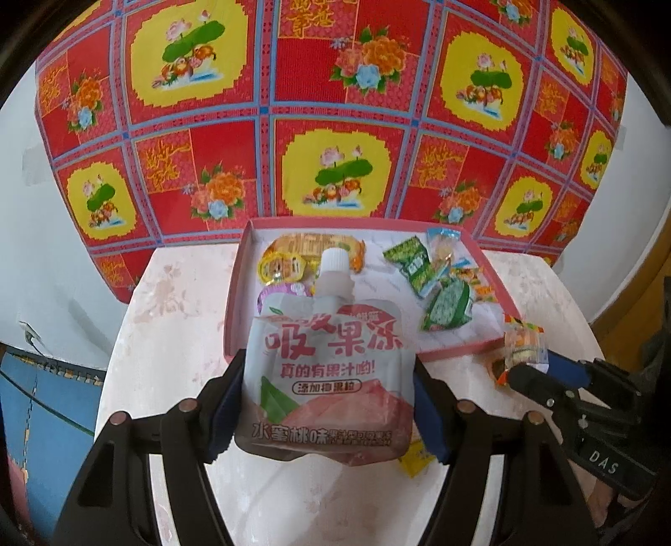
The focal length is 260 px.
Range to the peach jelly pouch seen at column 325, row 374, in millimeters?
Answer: 94 mm.
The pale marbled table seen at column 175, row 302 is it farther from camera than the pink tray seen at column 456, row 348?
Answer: Yes.
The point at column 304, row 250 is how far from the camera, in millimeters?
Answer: 260 mm.
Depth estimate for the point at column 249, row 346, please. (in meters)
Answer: 0.10 m.
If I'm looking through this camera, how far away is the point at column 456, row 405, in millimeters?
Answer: 73 mm.
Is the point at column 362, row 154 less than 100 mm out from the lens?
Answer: No.
